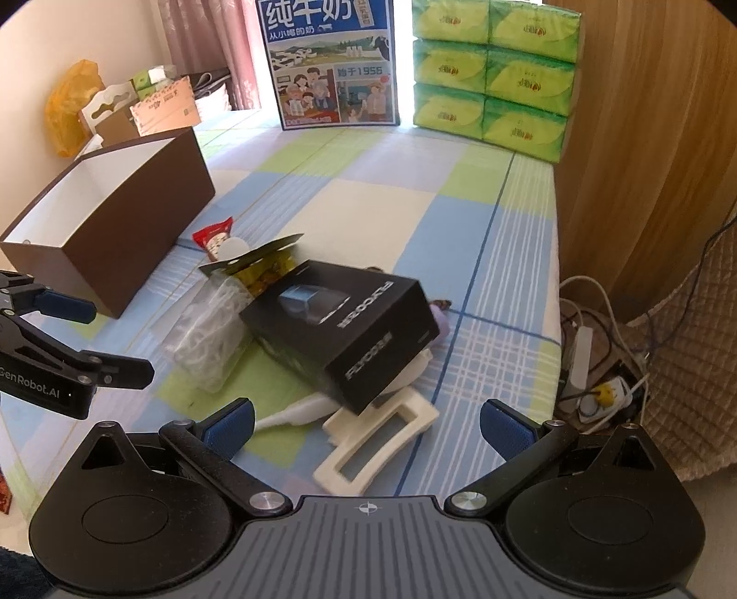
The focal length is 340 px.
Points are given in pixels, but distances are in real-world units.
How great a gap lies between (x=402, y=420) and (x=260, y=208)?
1.063 feet

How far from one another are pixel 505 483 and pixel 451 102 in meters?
0.562

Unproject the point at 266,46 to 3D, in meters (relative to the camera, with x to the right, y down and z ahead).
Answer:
(-0.178, -0.462, 0.433)

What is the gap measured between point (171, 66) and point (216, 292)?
5.145 feet

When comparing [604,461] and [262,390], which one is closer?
[604,461]

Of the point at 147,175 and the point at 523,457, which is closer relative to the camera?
the point at 523,457

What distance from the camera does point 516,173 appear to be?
0.423 meters

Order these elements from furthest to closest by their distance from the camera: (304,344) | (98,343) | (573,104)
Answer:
(573,104) > (98,343) > (304,344)

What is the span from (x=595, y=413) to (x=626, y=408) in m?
0.076

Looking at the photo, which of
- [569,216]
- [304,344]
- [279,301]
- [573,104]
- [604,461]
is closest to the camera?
[604,461]

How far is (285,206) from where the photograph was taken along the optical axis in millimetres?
409

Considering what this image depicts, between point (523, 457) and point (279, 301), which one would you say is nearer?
point (523, 457)

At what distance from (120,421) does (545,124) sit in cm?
63.1

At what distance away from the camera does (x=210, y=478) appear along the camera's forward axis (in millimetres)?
62

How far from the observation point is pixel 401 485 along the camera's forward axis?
0.678ft

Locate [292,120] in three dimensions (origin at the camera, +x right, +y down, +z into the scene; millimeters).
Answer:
(-144, -366, 556)

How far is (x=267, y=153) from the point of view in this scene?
1.698 feet

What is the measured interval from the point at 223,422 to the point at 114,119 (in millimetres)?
1454

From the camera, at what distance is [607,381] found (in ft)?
1.718

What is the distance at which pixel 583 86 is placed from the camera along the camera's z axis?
401mm

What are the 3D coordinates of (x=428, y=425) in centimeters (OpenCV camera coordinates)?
(3.8, 7.0, 21.2)

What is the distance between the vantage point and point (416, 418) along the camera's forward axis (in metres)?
0.214

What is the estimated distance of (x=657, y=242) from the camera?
1.784 feet
